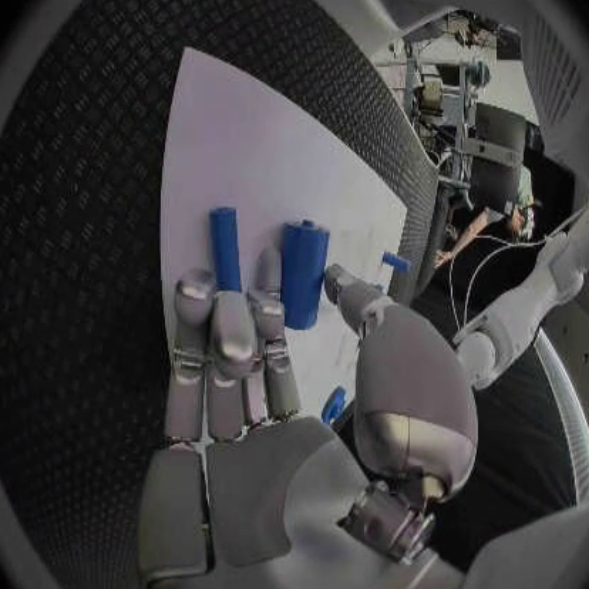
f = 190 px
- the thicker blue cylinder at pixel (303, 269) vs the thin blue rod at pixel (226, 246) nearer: the thin blue rod
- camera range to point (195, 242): 0.093 meters
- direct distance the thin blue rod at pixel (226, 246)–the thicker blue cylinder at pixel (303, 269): 0.058 meters
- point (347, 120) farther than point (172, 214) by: 0.063 meters
